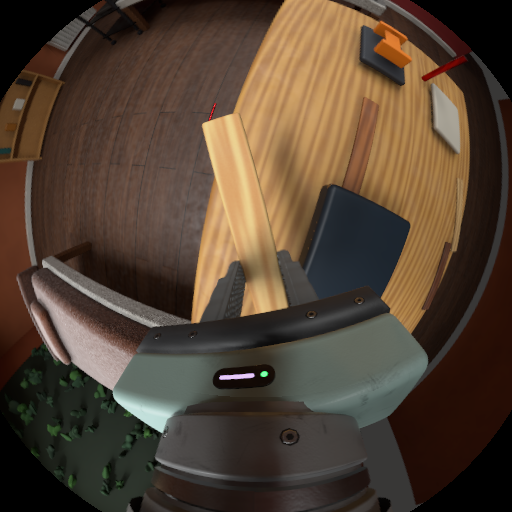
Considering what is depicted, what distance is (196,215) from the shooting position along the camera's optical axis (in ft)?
3.552

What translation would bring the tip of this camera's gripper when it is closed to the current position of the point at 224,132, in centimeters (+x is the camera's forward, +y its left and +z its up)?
(-4.9, 3.4, 12.4)

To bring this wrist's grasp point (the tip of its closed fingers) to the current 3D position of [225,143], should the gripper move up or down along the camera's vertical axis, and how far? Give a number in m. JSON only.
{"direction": "up", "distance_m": 0.113}

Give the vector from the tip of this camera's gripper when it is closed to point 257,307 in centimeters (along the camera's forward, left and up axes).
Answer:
(0.8, 0.4, -4.6)

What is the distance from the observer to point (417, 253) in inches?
12.59

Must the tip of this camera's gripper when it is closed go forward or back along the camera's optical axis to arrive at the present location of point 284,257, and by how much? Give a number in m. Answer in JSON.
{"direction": "back", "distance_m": 0.028}

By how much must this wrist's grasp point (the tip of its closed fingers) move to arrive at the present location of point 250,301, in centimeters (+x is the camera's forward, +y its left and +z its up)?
(18.2, 1.7, -8.4)

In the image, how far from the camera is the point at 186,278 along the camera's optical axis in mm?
1231

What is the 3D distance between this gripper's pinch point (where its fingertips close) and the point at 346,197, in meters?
0.158

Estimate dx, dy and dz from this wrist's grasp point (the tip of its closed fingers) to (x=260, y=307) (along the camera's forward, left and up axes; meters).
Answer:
(0.008, 0.000, -0.046)

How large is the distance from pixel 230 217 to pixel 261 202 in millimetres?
32

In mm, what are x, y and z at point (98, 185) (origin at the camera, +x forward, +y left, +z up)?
(1000, 1300, 582)

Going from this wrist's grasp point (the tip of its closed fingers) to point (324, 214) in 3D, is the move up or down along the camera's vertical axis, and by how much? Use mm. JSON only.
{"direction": "up", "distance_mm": 68}

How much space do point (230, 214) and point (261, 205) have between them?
0.097ft

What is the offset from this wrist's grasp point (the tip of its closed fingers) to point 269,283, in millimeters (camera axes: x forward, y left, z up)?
(-2, -9, -18)

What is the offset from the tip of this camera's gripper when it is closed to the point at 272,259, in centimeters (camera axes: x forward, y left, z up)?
(-1.0, -1.1, 0.7)

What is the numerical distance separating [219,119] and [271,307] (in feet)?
0.658

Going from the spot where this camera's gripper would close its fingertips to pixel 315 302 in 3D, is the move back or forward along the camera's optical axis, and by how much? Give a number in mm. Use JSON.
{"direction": "back", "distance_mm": 114}

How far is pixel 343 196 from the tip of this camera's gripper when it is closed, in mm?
155

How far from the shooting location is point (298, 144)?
0.266 m
